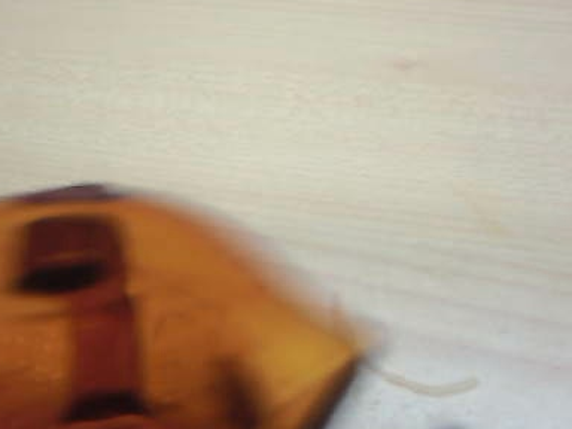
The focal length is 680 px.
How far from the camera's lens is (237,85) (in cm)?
20.0

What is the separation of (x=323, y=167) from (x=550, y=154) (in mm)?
58

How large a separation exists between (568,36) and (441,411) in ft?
0.45

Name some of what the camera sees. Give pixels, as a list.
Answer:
- cup (61,371)

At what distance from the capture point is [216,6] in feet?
0.76

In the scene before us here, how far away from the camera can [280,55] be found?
0.21 meters

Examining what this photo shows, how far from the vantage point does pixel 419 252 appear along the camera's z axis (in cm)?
15.7

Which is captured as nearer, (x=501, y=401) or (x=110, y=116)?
(x=501, y=401)

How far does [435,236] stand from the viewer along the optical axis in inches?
6.32

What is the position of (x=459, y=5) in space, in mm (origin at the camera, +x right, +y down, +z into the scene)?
(58, -71, 229)

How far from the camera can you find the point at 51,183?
17.3 centimetres

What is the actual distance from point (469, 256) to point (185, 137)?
0.08 metres

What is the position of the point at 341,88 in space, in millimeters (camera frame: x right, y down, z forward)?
(16, -37, 199)

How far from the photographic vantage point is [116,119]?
0.19m

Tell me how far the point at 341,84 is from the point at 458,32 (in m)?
0.05

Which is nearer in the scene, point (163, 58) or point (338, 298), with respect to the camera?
point (338, 298)

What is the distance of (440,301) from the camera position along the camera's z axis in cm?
14.8

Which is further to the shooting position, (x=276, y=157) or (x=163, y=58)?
(x=163, y=58)
